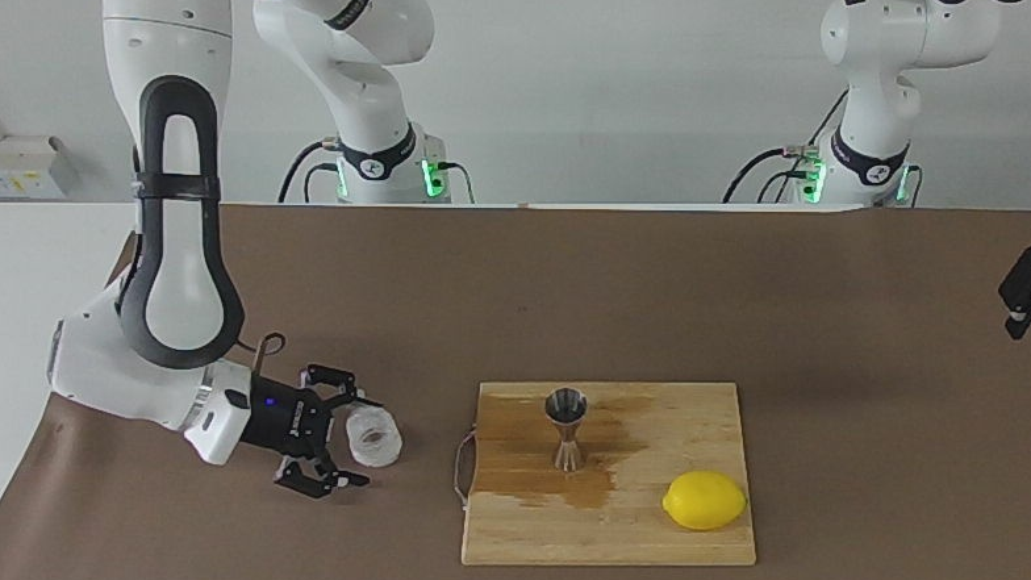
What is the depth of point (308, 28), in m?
1.104
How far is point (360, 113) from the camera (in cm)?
121.3
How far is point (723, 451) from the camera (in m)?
0.980
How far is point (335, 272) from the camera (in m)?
1.169
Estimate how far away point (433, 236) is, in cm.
121.0
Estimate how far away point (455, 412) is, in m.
1.028
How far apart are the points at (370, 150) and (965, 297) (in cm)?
92.3
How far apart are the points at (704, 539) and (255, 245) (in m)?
0.788
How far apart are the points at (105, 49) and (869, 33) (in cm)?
91.3
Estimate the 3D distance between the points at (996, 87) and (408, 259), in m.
1.421
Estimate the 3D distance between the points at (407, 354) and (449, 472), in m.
0.195
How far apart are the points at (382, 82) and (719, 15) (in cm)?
79.1
